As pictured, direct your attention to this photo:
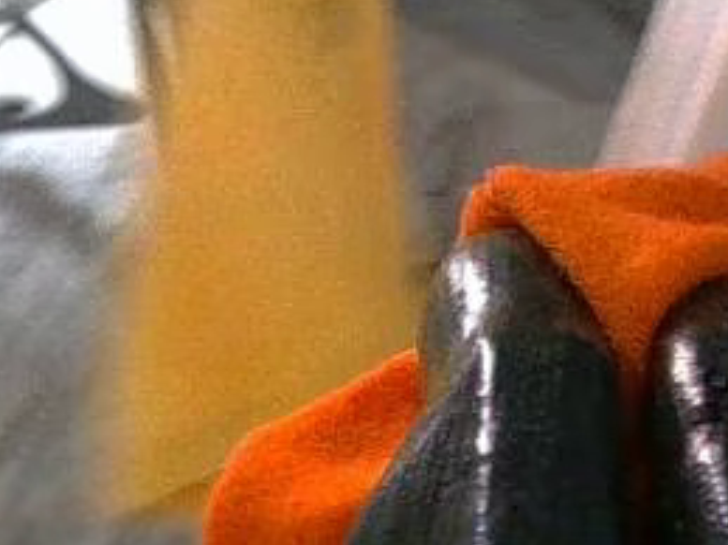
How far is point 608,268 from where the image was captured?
0.252ft

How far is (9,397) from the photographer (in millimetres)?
1041

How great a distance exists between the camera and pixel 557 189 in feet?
0.280

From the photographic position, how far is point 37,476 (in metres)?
0.984

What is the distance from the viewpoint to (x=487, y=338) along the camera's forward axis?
7.1cm

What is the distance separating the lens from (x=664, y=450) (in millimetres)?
67

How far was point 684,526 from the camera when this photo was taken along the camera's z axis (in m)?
0.063

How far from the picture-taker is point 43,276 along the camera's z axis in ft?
3.744

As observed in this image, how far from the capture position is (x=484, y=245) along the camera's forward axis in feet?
0.275

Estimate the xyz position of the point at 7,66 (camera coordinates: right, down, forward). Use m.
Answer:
(-0.405, -0.238, 1.352)
